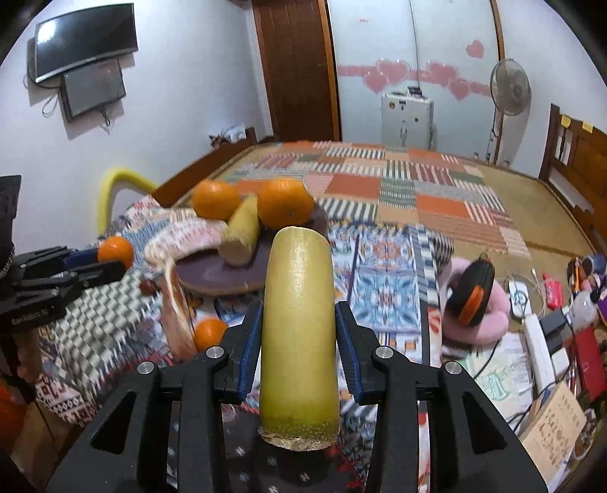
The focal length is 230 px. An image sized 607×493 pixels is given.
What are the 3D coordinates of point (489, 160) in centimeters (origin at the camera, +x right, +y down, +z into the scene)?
(165.4, -78.0, 139.1)

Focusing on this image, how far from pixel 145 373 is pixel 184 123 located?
193.1 cm

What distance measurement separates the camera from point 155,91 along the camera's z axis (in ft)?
3.650

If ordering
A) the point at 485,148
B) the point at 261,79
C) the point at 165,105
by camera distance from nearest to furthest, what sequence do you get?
1. the point at 165,105
2. the point at 485,148
3. the point at 261,79

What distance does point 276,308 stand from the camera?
0.106m

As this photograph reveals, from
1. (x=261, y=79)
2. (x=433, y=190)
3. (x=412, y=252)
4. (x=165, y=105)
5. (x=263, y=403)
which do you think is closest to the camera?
(x=263, y=403)

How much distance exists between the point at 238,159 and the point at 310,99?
1665 millimetres

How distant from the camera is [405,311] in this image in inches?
7.28

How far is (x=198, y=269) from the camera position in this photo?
24.5cm

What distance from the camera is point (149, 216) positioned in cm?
41.8

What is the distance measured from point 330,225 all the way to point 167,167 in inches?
62.79

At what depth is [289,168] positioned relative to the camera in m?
0.965

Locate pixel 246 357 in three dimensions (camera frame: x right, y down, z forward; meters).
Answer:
(-0.018, 0.039, 0.078)

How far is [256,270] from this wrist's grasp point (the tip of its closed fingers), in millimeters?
114

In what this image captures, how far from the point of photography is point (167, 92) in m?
1.211

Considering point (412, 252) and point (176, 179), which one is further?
point (176, 179)

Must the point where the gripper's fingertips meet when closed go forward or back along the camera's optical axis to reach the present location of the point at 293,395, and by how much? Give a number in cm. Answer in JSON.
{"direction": "back", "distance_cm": 4.8}

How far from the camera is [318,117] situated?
235.1 centimetres

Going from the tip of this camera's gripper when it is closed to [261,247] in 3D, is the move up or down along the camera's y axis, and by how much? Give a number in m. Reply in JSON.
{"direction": "up", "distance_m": 0.041}

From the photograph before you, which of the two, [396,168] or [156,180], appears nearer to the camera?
[396,168]

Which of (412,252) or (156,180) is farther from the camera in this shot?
(156,180)

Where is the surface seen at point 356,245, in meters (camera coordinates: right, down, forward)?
(0.068, -0.008, 0.263)

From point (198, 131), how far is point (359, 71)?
1437mm

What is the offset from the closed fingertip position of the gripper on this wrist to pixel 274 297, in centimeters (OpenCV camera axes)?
(-1.2, -1.5, -2.0)

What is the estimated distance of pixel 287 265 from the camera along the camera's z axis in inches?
4.56

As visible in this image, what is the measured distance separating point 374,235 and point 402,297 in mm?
98

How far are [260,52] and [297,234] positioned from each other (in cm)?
297.8
